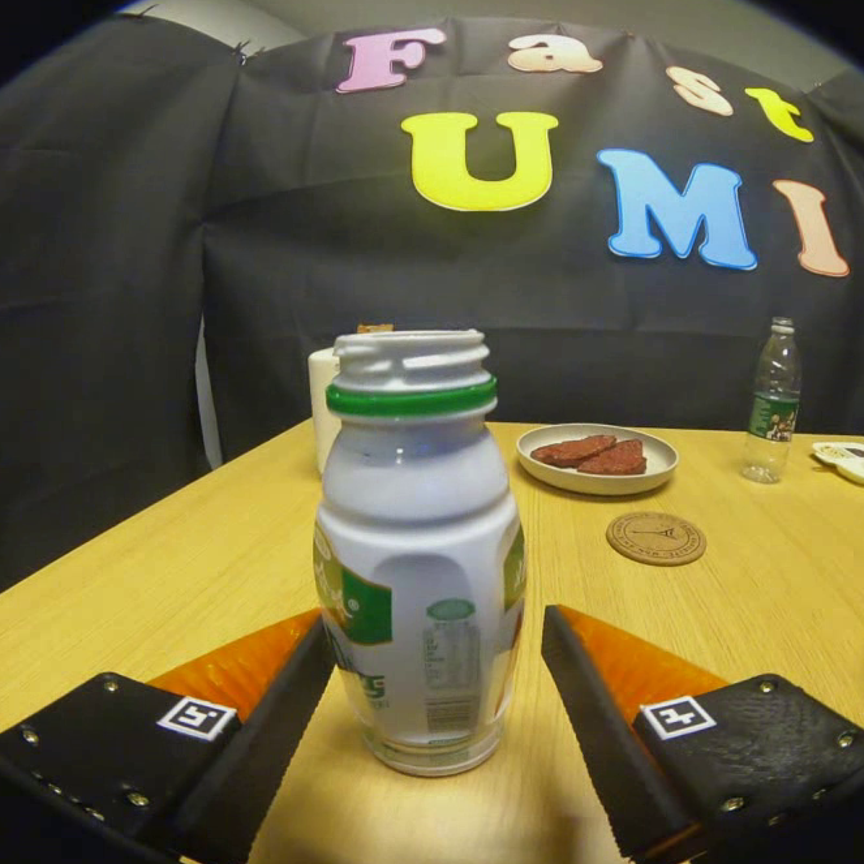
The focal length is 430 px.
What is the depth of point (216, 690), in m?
0.082
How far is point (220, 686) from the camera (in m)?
0.084
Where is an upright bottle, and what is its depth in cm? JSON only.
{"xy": [417, 576], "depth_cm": 9.3}
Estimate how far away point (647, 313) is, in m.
0.678
